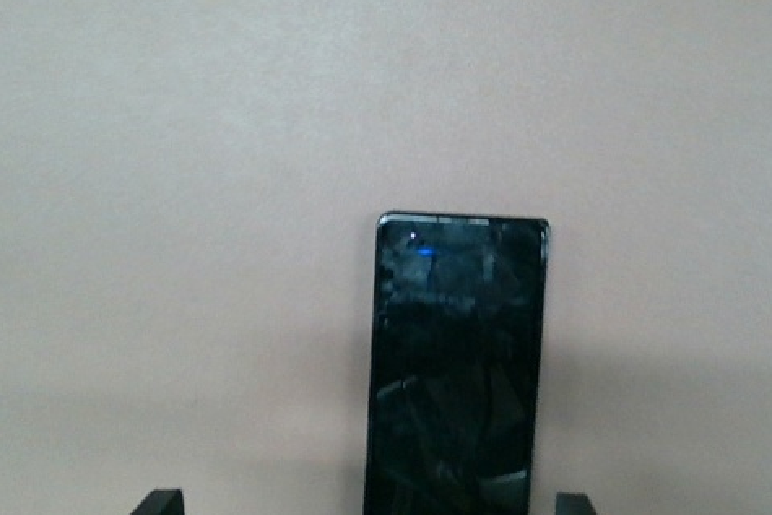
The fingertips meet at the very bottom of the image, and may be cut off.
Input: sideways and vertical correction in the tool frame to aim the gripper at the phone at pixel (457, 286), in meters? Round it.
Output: 0.03 to the right / 0.05 up
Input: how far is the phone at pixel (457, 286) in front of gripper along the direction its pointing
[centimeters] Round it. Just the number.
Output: 9
